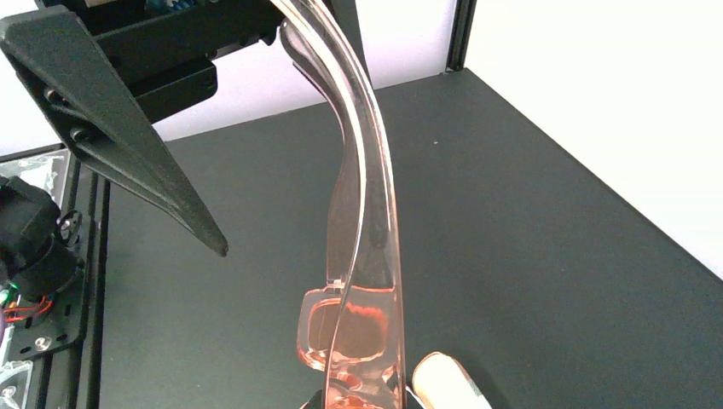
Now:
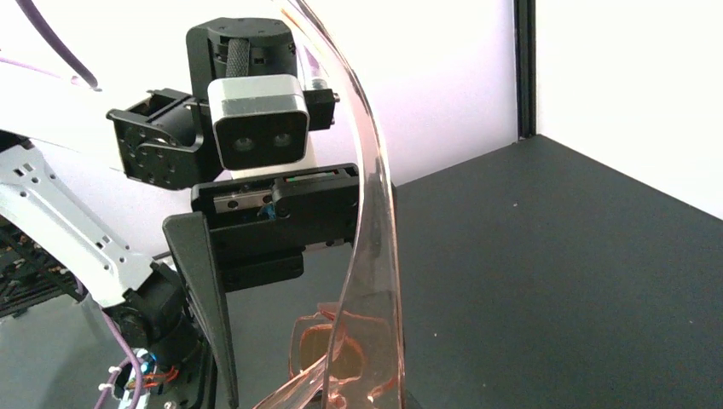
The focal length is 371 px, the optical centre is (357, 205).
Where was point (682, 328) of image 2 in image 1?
[558, 275]
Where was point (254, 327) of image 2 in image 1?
[149, 255]
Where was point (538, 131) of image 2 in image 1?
[465, 64]
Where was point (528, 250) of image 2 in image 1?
[443, 192]
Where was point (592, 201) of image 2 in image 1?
[506, 148]
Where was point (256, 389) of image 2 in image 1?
[152, 325]
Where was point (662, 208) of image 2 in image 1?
[561, 163]
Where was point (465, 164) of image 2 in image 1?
[391, 89]
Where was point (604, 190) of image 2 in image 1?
[517, 138]
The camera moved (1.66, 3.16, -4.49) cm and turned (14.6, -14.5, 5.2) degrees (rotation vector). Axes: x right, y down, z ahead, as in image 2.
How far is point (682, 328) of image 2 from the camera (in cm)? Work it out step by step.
Same point in image 1: (558, 275)
Lens distortion: small
With the camera's turn undone = (558, 275) rotated by (-14.6, 14.5, -5.2) degrees = (744, 378)
Shift in x = 744 - 682 = 62 px
Pixels from centre = 744 - 357 = 387 px
Depth = (focal length * move right - pixels from centre * move ahead) / shift = (371 * 1.66 - 387 * (-4.49)) / 62 = (615.86 - (-1737.63)) / 62 = 2353.49 / 62 = 38.0 cm
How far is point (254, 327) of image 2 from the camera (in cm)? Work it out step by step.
Same point in image 1: (149, 255)
Lens distortion: small
With the camera's turn undone = (149, 255) rotated by (-14.6, 14.5, -5.2) degrees = (259, 361)
Shift in y = 361 - 327 = 34 px
Pixels from centre = 361 - 205 = 156 px
Depth = (focal length * move down - pixels from centre * move ahead) / shift = (371 * 3.16 - 156 * (-4.49)) / 34 = (1172.36 - (-700.44)) / 34 = 1872.8 / 34 = 55.1 cm
